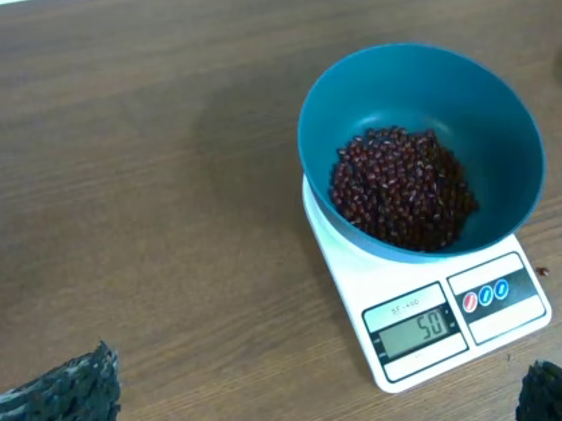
- I'd like to know the width of the bowl located at (413,86). (in cm) Round it. Format: JSON
- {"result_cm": 17}
